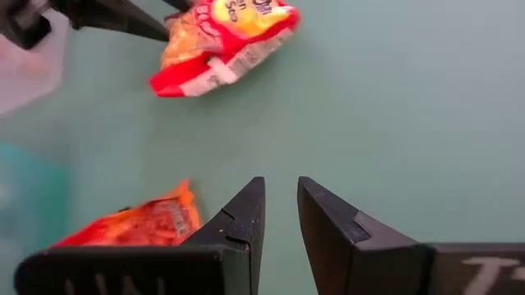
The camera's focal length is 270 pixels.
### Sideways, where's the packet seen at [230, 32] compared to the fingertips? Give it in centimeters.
Compared with the fingertips, the packet seen at [230, 32] sits off to the side by 3.4 cm left.

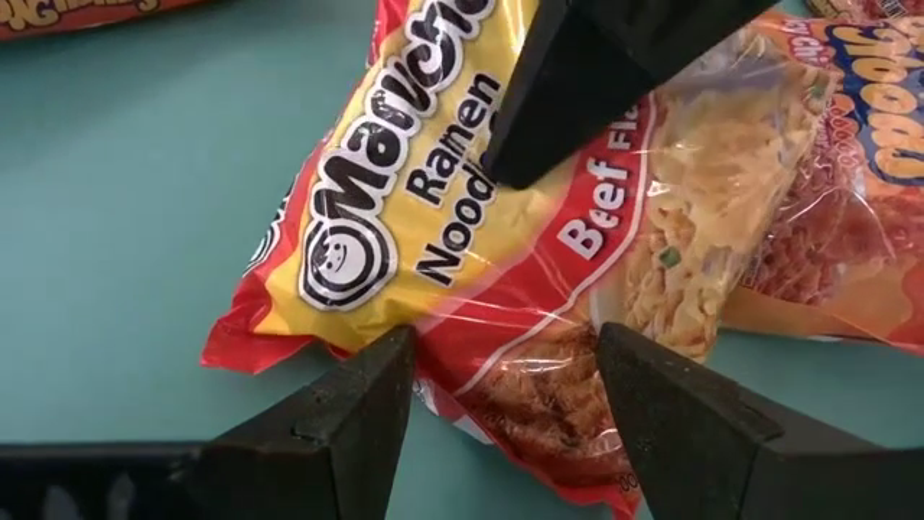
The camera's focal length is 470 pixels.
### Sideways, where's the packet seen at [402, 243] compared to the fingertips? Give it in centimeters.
Compared with the fingertips, the packet seen at [402, 243] sits off to the side by 2.3 cm left.

